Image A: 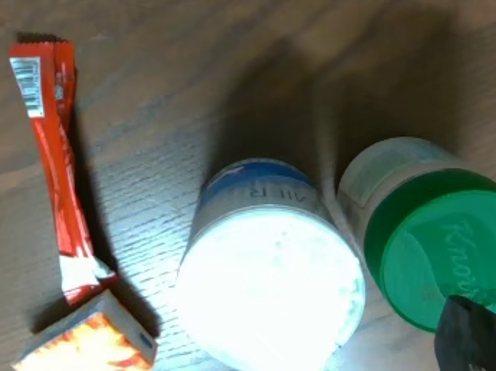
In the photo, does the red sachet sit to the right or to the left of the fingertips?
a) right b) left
b) left
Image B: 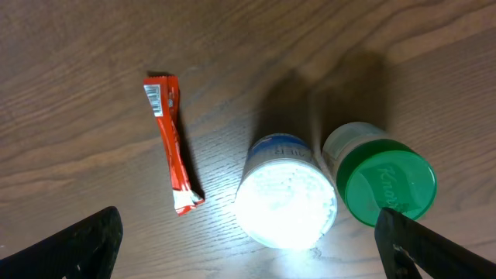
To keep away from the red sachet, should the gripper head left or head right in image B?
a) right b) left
a) right
